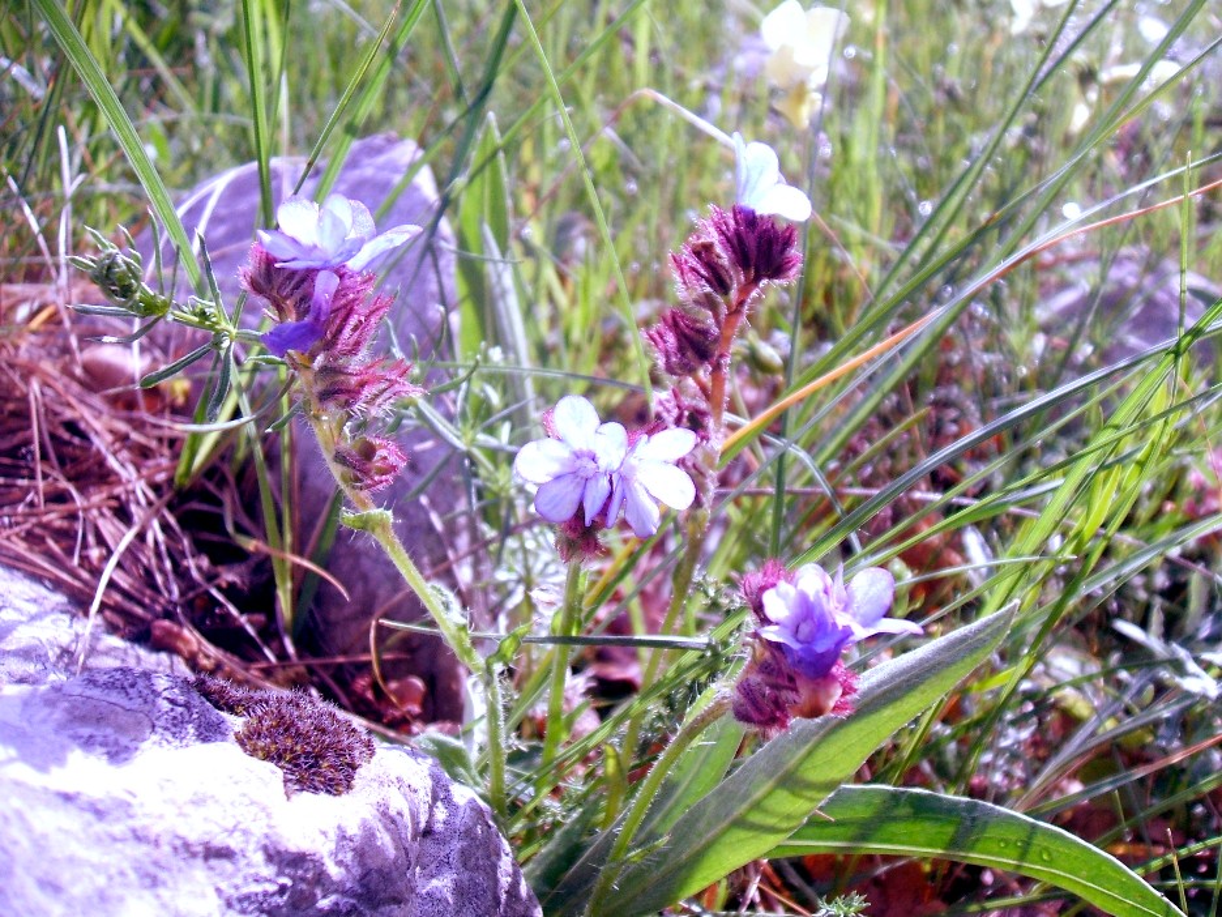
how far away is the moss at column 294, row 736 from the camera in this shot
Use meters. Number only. 0.211
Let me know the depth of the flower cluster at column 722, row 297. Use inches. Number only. 9.3
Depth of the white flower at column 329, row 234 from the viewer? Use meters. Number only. 0.205
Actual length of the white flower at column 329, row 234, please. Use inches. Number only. 0.7
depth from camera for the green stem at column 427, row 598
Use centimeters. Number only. 22.3
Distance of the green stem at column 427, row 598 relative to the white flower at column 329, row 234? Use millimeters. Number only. 49
